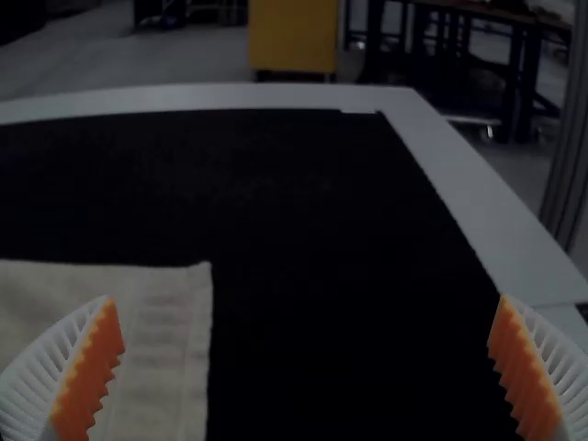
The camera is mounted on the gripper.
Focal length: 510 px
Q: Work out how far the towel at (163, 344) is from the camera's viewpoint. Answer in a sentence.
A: The towel at (163, 344) sits about 360 millimeters away.
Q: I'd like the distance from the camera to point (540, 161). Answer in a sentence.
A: Point (540, 161) sits about 2780 millimeters away.
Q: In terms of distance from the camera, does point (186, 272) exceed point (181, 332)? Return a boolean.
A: true
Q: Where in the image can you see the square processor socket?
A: There isn't a square processor socket in this view.
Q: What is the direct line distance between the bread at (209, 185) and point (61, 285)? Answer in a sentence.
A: This photo doesn't show any bread.
